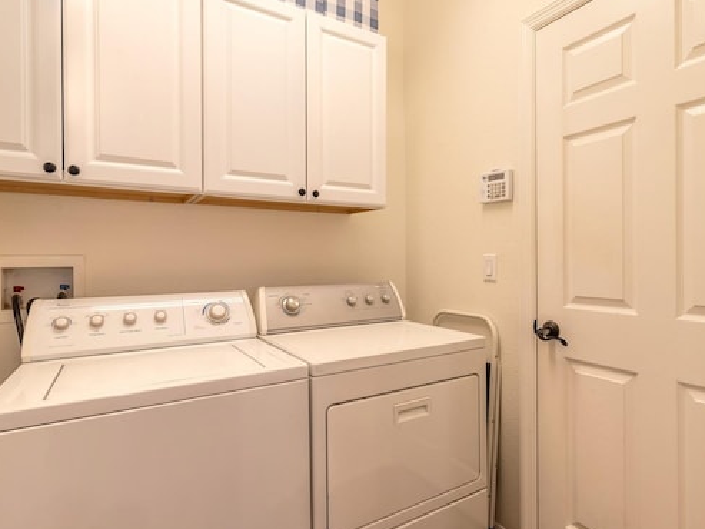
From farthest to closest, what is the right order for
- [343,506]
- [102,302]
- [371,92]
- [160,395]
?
[371,92], [102,302], [343,506], [160,395]

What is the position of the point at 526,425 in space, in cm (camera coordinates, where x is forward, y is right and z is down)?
(166, 69, 63)

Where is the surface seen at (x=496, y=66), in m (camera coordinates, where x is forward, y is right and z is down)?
(1.78, 0.61, -0.84)

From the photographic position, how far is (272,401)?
46.9 inches

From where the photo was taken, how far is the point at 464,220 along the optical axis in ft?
6.48

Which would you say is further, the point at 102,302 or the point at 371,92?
the point at 371,92

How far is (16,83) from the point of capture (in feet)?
4.16

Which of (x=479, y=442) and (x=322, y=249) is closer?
(x=479, y=442)

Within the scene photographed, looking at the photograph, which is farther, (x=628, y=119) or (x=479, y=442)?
(x=479, y=442)

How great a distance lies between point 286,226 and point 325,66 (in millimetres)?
727

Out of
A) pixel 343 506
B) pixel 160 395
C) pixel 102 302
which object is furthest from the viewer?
pixel 102 302

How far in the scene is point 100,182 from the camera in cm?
139

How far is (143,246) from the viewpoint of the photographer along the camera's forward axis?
1.77m

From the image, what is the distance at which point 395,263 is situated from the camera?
237cm

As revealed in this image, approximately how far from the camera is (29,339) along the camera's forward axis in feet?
4.49

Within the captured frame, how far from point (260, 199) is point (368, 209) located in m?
0.54

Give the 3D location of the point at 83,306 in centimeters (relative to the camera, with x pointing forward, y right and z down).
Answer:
(147, -87, 14)

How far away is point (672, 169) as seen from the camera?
1200 mm

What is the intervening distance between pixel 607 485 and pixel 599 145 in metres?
1.14

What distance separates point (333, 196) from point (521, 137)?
781 mm

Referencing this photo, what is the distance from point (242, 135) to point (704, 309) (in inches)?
61.8

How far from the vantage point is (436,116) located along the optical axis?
213 centimetres

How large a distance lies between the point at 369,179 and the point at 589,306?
1.00m
